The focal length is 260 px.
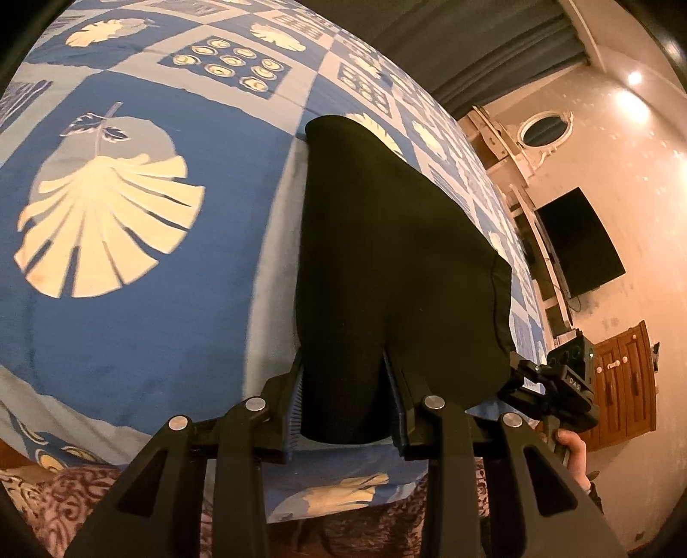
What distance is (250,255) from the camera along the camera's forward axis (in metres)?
0.15

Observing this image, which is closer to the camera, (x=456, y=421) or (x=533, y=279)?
(x=456, y=421)

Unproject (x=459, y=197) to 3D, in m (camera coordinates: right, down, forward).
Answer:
(0.252, -0.195, 0.511)

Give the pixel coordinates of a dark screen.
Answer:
(579, 244)

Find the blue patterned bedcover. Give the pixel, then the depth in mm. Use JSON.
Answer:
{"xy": [129, 343], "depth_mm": 87}

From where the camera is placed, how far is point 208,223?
136mm

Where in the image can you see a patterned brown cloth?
[64, 493]

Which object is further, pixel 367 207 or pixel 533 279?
pixel 533 279

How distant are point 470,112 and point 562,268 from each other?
7.221ft

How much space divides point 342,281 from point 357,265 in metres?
0.01

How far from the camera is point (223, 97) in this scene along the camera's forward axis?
0.594ft

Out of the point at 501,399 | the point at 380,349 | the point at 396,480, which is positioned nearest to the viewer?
the point at 380,349

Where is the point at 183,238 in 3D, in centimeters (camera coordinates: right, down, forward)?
(-8.8, -2.6, 12.3)

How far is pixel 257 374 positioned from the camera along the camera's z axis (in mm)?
124

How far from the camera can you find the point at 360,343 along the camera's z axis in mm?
109

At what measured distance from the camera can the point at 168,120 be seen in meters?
0.14

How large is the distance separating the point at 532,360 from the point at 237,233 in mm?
661

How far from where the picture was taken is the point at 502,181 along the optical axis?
205.2 centimetres

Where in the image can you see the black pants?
(386, 236)

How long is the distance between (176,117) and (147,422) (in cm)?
20.5

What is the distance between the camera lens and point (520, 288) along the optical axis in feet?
2.02
